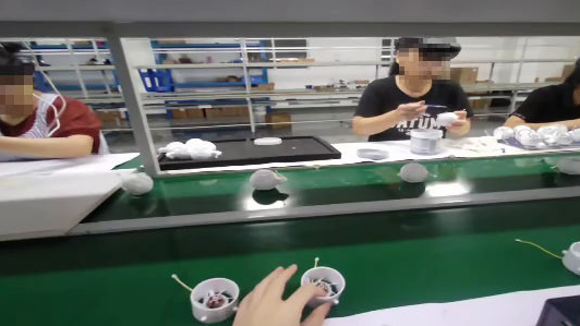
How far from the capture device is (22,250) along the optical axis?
0.682m

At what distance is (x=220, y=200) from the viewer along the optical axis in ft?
3.431

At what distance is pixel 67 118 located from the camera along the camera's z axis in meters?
1.243

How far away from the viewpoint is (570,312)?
0.920 ft

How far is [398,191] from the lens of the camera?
2.928 ft

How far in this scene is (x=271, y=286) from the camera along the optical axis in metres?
0.378

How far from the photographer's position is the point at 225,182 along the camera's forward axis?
3.480ft

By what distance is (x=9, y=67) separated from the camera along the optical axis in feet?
3.843
